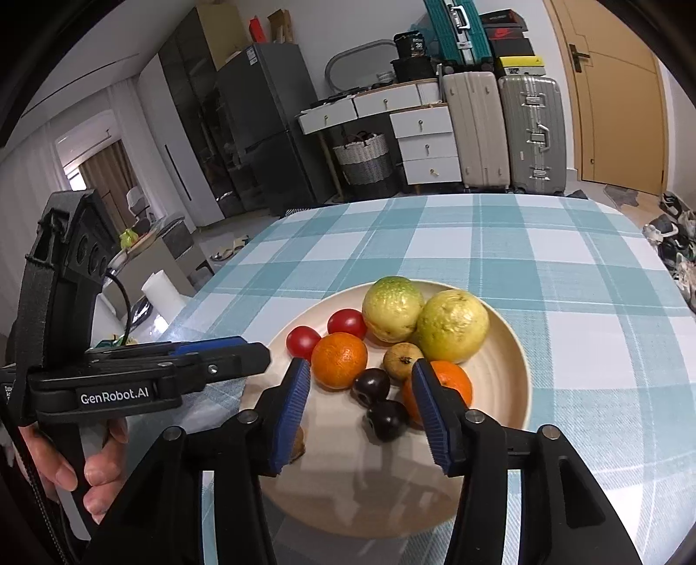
**Question:** Camera-to-spot at pixel (268, 127) range? Report lengths in metres.
**Answer:** 1.54 metres.

**Question:** The spot at pixel (167, 119) or the spot at pixel (338, 426), which one's closer?
**Answer:** The spot at pixel (338, 426).

**Question:** Say the depth of the spot at pixel (177, 267). Report lengths in metres.
**Answer:** 1.04 metres.

**Question:** Would you say the spot at pixel (364, 128) is behind the spot at pixel (138, 226), depth-wise, from the camera's view?
**Answer:** Yes.

